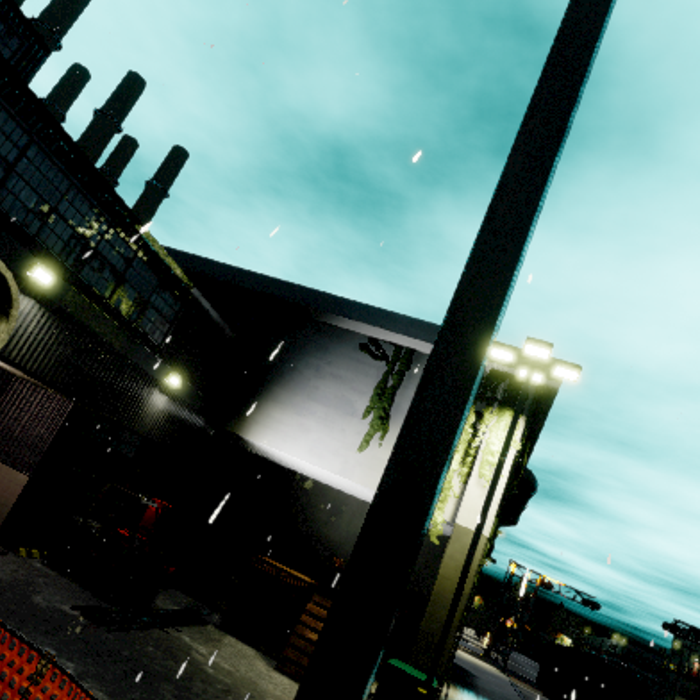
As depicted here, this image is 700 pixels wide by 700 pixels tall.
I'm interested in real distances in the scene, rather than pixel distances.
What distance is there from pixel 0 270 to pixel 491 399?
1570 centimetres

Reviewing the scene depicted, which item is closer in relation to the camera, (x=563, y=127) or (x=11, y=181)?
(x=563, y=127)

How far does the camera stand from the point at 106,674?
8432 millimetres

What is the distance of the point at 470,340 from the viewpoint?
204cm

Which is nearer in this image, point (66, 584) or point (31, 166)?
point (31, 166)

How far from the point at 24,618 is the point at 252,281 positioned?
14117 mm

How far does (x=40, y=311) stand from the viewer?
11.5m

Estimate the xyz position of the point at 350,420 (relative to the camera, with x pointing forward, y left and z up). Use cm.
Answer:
(1941, 3, -236)

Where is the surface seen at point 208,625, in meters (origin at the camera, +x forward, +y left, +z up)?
(14.58, 3.67, -7.02)

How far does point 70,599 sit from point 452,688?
17765 millimetres

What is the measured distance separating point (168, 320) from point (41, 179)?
5716 mm

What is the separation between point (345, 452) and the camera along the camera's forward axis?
62.3 feet

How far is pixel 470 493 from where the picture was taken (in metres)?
17.3

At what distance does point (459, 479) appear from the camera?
1804 centimetres

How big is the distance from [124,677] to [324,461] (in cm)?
1074

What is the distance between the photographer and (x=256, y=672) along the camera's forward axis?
41.0 feet

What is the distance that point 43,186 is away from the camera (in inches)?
425

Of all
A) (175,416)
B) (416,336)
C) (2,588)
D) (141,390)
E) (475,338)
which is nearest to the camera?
(475,338)

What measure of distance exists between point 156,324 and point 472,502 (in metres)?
10.5

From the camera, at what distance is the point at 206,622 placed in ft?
46.7

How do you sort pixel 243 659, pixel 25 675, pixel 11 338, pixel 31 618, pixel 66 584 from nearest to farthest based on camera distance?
pixel 25 675 → pixel 31 618 → pixel 11 338 → pixel 66 584 → pixel 243 659

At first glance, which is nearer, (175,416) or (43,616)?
(43,616)

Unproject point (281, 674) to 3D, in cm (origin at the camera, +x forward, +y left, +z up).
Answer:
(1337, 164, -749)
